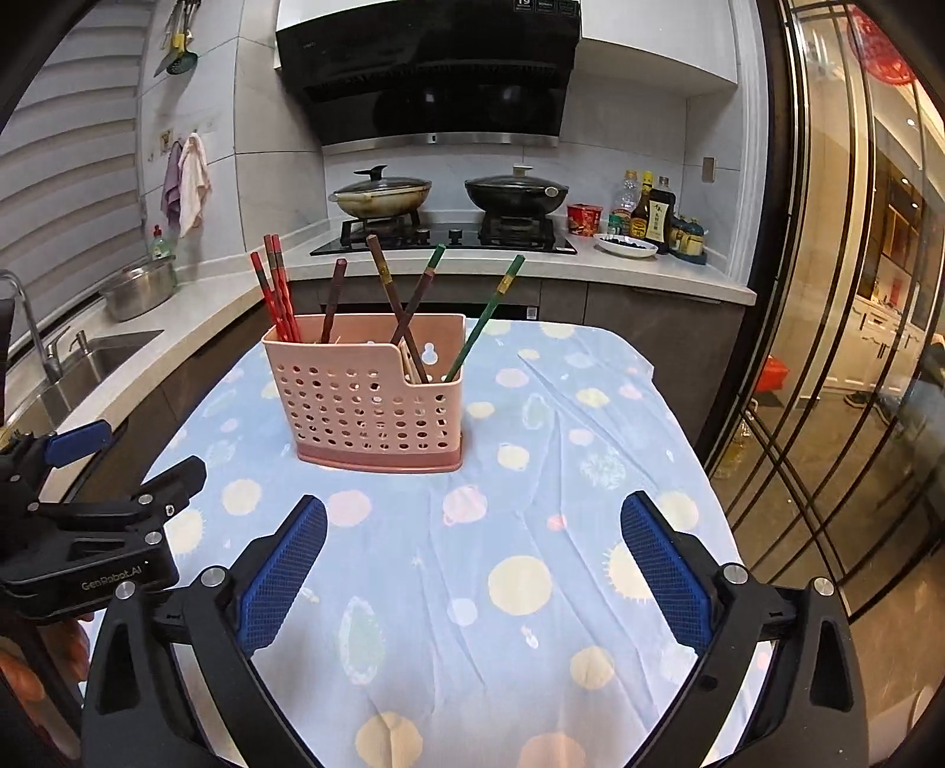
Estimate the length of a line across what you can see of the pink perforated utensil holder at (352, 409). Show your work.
Actual span ≈ 15.7 cm
Edge pixels: (362, 470), (363, 314)
Span in the image = √((363 - 362)² + (470 - 314)²) = 156 px
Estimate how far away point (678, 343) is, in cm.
92.3
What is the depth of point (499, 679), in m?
0.20
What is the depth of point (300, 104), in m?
0.87
